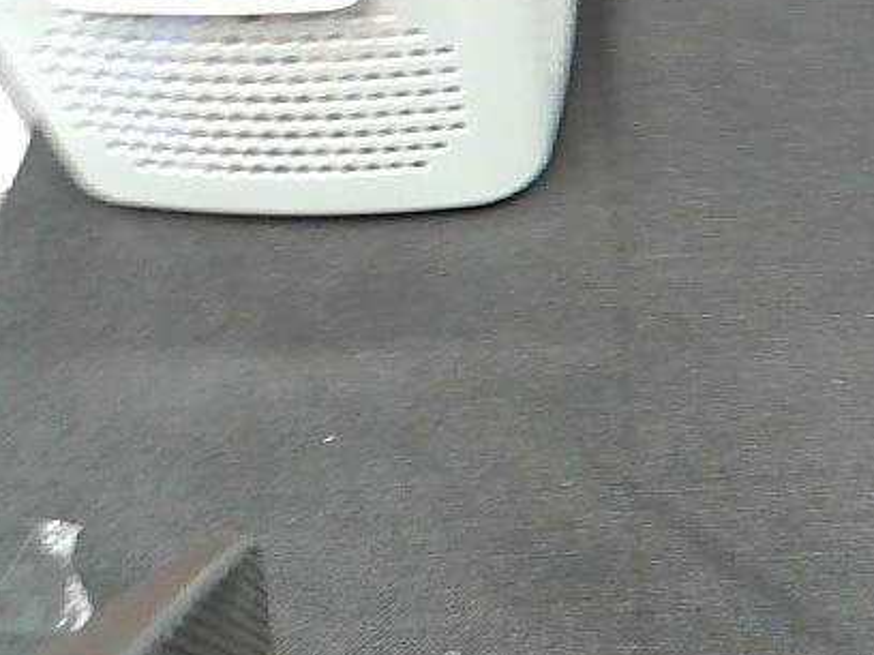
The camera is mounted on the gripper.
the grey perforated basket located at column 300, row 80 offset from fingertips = 12 cm left, 1 cm up and 35 cm forward
